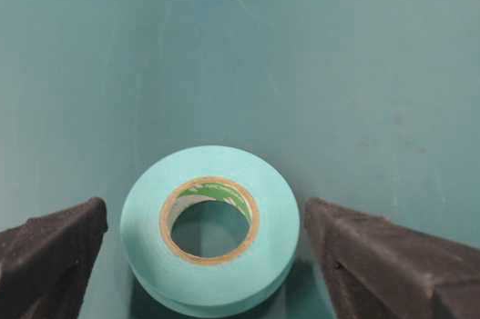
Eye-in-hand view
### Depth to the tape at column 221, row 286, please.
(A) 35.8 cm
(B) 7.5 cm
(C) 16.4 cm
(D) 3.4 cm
(C) 16.4 cm

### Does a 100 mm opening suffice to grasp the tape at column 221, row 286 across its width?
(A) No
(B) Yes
(B) Yes

